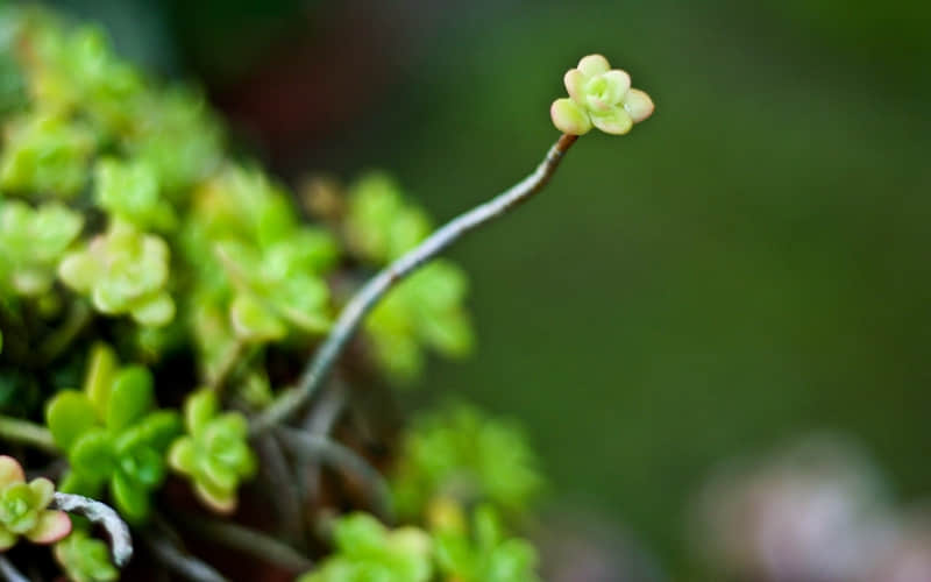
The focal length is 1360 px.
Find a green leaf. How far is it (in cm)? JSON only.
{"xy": [100, 377], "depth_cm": 16.3}
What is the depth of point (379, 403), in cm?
22.6
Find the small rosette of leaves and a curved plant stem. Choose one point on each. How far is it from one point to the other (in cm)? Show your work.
Small rosette of leaves: at (113, 433), depth ~ 15.9 cm
Curved plant stem: at (400, 274), depth ~ 17.1 cm
Offset across the image ~ 3.8 cm
Depth offset = 17.1 - 15.9 = 1.2 cm
Straight-line distance = sqrt(offset across the image**2 + depth offset**2) = sqrt(3.8**2 + 1.2**2) = 4.0 cm
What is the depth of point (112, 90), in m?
0.21
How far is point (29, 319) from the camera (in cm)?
17.6
